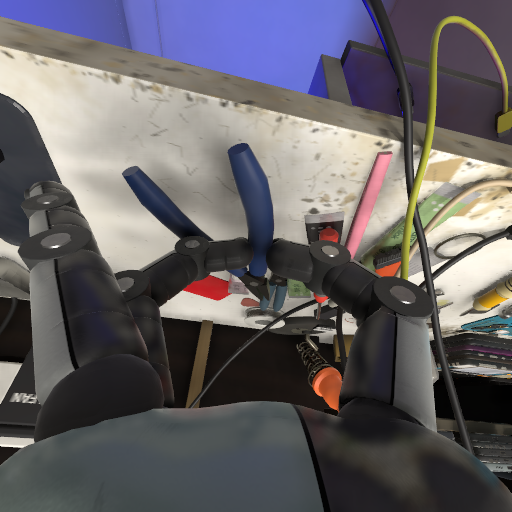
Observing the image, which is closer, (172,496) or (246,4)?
(172,496)

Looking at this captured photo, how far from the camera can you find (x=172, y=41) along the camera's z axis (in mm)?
683

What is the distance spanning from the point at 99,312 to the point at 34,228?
0.051 m

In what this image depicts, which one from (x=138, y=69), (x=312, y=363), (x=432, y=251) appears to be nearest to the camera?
(x=138, y=69)

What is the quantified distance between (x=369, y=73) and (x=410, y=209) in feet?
0.439

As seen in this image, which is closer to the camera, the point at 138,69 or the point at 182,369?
the point at 138,69

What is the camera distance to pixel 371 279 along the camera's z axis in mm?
95

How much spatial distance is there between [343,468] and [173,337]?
1.300ft

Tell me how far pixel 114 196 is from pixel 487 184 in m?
0.216

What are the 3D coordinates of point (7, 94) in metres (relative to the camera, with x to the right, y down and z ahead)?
(-0.111, -0.072, 0.105)

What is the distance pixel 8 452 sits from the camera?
0.931ft

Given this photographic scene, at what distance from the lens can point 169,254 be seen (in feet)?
0.339

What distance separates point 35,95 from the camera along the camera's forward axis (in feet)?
0.343

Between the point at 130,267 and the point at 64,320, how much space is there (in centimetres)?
21.9

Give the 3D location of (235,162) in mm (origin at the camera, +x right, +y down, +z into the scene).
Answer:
(-7, -32, 80)

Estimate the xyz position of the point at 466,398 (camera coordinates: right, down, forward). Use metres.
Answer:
(0.547, 0.370, 0.611)

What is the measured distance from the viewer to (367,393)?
0.200 ft

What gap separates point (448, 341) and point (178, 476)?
47.3 cm

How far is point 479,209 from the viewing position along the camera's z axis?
0.142 metres

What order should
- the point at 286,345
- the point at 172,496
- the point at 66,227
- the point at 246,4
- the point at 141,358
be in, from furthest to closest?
the point at 246,4
the point at 286,345
the point at 66,227
the point at 141,358
the point at 172,496

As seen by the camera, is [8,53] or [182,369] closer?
[8,53]

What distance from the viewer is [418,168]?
0.111 metres

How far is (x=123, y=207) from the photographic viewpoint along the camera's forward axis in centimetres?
16.5
